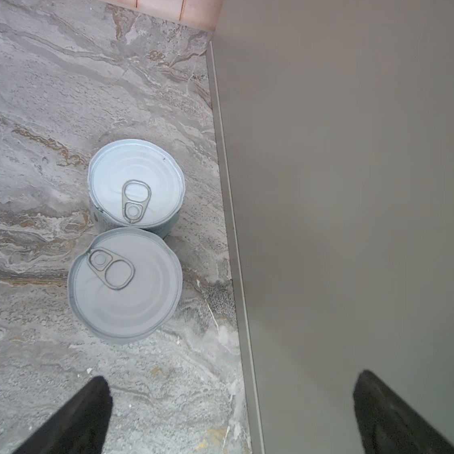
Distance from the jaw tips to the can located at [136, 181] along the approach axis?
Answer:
15.1 centimetres.
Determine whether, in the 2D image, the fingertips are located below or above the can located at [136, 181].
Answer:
Below.
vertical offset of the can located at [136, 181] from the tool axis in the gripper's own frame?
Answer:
Up by 2.5 centimetres.
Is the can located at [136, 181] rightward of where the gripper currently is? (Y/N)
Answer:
N.
